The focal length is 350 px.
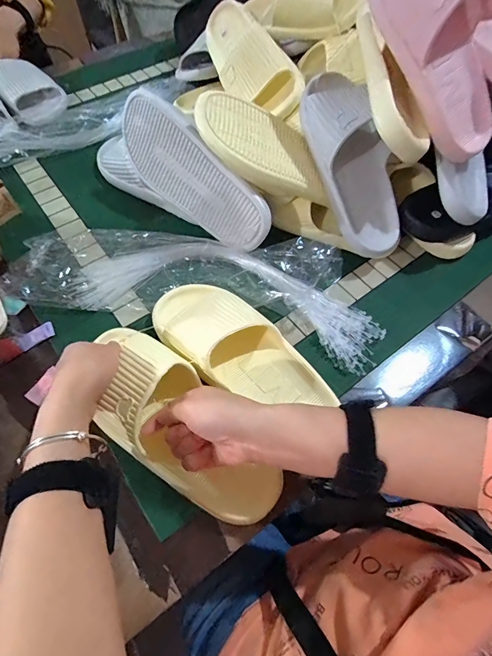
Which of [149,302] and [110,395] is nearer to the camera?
[110,395]

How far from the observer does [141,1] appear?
1.01 m

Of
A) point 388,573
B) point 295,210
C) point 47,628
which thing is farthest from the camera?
point 295,210

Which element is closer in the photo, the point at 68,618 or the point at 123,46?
the point at 68,618

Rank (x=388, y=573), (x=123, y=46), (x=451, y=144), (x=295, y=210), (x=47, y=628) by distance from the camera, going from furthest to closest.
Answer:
(x=123, y=46) > (x=295, y=210) > (x=451, y=144) > (x=388, y=573) > (x=47, y=628)

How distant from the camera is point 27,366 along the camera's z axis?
1.389ft

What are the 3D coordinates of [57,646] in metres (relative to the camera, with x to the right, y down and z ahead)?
(-0.087, 0.148, 0.161)

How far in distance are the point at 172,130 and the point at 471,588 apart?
56.9cm

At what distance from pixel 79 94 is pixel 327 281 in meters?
0.66

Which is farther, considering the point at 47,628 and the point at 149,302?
the point at 149,302

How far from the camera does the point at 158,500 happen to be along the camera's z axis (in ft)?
1.15

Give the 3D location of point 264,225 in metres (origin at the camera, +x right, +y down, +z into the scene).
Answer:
(0.024, -0.134, 0.454)

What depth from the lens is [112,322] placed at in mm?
455

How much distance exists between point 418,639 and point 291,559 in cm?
16.8

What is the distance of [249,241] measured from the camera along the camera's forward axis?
46.9 cm

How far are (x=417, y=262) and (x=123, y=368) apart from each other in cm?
42.8

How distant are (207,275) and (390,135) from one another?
268 millimetres

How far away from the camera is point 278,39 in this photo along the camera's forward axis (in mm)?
547

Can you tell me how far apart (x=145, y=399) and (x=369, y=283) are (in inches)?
13.40

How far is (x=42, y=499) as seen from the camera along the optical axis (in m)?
0.21

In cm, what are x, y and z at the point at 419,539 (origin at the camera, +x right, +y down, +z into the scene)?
(17.9, 21.9, 36.0)

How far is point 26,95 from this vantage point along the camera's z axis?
64.8 centimetres

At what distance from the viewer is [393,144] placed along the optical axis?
38.6 centimetres
